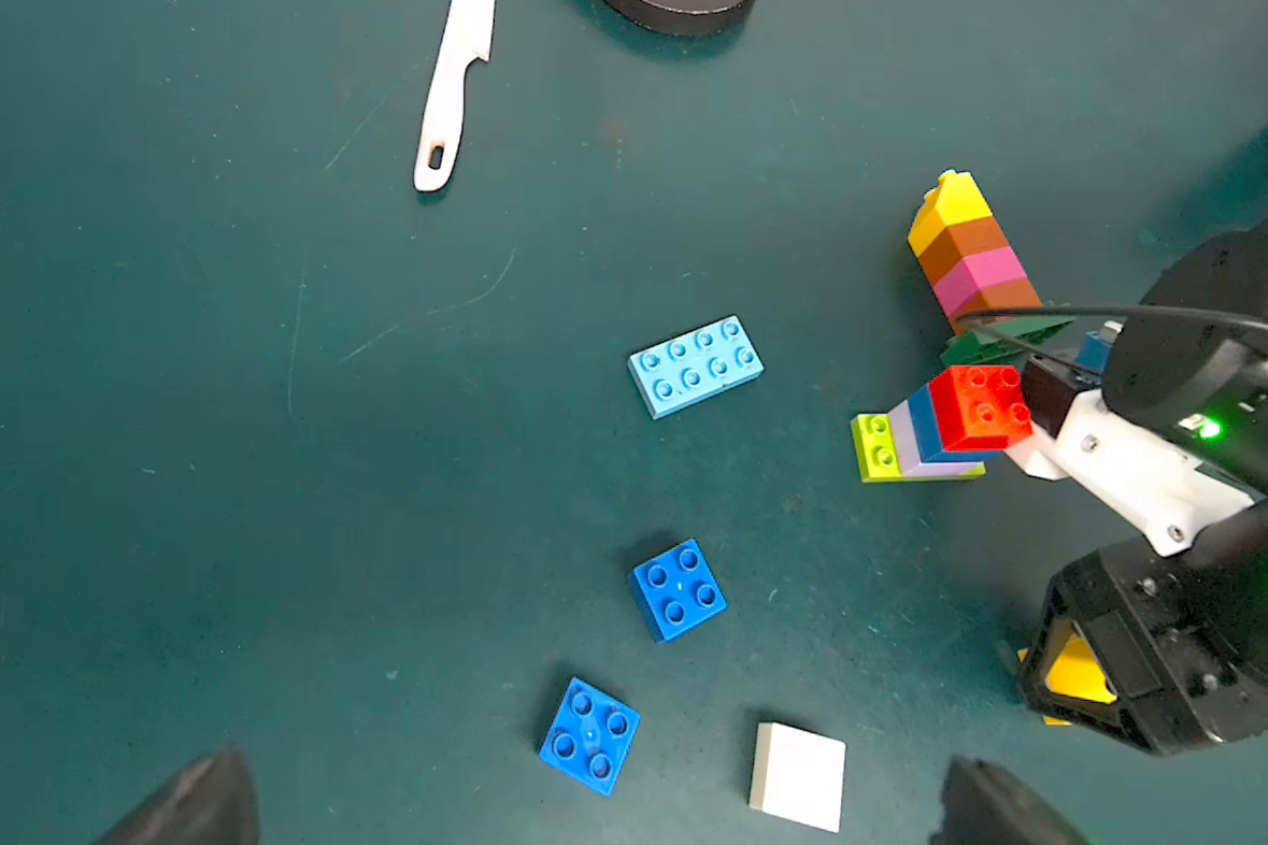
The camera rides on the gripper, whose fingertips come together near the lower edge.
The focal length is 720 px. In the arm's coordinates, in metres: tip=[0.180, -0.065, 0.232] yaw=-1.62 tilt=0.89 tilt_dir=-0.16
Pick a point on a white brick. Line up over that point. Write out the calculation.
White brick: at (798, 776)
Spot straight below the gripper: (526, 755)
Gap right in the image ≈ 0.111 m
Gap up in the image ≈ -0.008 m
Image right, in the arm's axes = (cos(yaw), sin(yaw)) = (cos(-1.62), sin(-1.62)) = (-0.049, -0.999)
Image up, in the arm's axes = (-sin(yaw), cos(yaw)) = (0.999, -0.049)
Move = gap right * image right + gap up * image up = 0.111 * (-0.049, -0.999) + (-0.008) * (0.999, -0.049) = (-0.013, -0.110) m
Goal = tip + move = (0.180, -0.065) + (-0.013, -0.110) = (0.167, -0.175) m
Length of the move = sqrt((-0.013)^2 + (-0.110)^2) = 0.111 m
Lined up before the move (within 0.02 m)? 0.111 >= 0.02, so no
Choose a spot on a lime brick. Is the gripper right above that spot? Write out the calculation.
Lime brick: at (873, 445)
Spot straight below the gripper: (526, 755)
Gap right in the image ≈ 0.169 m
Gap up in the image ≈ 0.132 m
Image right, in the arm's axes = (cos(yaw), sin(yaw)) = (cos(-1.62), sin(-1.62)) = (-0.049, -0.999)
Image up, in the arm's axes = (-sin(yaw), cos(yaw)) = (0.999, -0.049)
Move = gap right * image right + gap up * image up = 0.169 * (-0.049, -0.999) + 0.132 * (0.999, -0.049) = (0.124, -0.175) m
Goal = tip + move = (0.180, -0.065) + (0.124, -0.175) = (0.304, -0.240) m
Length of the move = sqrt(0.124^2 + (-0.175)^2) = 0.214 m
Lined up (within 0.02 m)? 0.214 >= 0.02, so no
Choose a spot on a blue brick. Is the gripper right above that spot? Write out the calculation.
Blue brick: at (677, 588)
Spot straight below the gripper: (526, 755)
Gap right in the image ≈ 0.062 m
Gap up in the image ≈ 0.063 m
Image right, in the arm's axes = (cos(yaw), sin(yaw)) = (cos(-1.62), sin(-1.62)) = (-0.049, -0.999)
Image up, in the arm's axes = (-sin(yaw), cos(yaw)) = (0.999, -0.049)
Move = gap right * image right + gap up * image up = 0.062 * (-0.049, -0.999) + 0.063 * (0.999, -0.049) = (0.060, -0.065) m
Goal = tip + move = (0.180, -0.065) + (0.060, -0.065) = (0.240, -0.130) m
Length of the move = sqrt(0.060^2 + (-0.065)^2) = 0.088 m
Lined up (within 0.02 m)? 0.088 >= 0.02, so no
